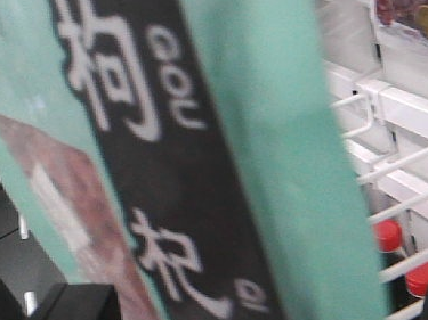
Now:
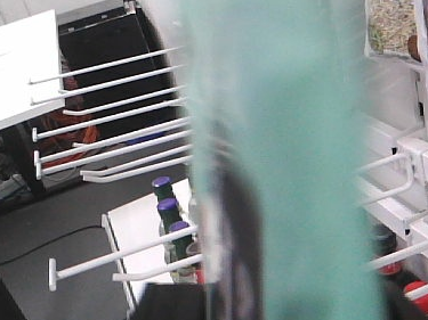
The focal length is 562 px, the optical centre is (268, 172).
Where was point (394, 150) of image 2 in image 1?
[354, 93]
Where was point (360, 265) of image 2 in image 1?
moved
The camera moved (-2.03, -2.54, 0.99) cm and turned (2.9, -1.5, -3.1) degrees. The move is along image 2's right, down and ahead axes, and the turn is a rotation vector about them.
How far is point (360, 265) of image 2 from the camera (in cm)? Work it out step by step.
Match in image 1: it moved, so can't triangulate
Estimated depth: about 8.2 cm
